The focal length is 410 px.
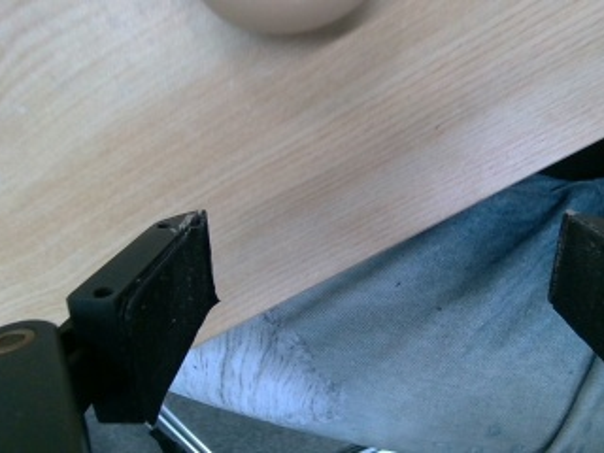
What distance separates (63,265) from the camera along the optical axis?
0.513 ft

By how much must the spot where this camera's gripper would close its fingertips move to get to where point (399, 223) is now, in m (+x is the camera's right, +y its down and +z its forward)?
(0.014, -0.003, 0.030)

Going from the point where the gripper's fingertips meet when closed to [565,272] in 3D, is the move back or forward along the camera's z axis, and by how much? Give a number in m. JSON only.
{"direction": "back", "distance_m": 0.021}

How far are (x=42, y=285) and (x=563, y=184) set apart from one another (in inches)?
10.91

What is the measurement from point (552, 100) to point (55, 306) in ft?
0.622

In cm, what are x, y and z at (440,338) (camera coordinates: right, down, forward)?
(7.2, 5.8, 20.6)

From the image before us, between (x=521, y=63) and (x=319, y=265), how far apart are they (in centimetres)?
9.3

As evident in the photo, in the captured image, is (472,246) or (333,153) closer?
(333,153)

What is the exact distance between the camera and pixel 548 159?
127 mm

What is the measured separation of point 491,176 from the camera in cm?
13.1

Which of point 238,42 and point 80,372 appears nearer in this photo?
point 80,372

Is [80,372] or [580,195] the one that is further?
[580,195]

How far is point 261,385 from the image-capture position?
0.724 feet

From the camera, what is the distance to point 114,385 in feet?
0.231

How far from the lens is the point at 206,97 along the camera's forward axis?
0.425 feet

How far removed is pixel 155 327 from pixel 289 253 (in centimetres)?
7.6

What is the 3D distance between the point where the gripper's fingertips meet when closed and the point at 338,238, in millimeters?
35

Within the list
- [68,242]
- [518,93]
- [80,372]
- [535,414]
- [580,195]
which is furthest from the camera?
[580,195]

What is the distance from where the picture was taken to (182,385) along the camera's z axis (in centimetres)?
23.0

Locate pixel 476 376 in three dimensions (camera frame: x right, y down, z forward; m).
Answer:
(0.090, 0.078, 0.203)

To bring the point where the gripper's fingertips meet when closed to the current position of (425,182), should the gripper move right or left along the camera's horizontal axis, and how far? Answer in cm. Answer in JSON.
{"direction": "right", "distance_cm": 2.1}

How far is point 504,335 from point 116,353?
0.634 feet

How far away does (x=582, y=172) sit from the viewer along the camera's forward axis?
0.825 feet

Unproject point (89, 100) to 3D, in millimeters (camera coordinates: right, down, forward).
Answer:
(-65, -39, 133)

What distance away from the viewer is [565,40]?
114mm

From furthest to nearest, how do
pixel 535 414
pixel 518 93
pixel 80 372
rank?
pixel 535 414 > pixel 518 93 > pixel 80 372
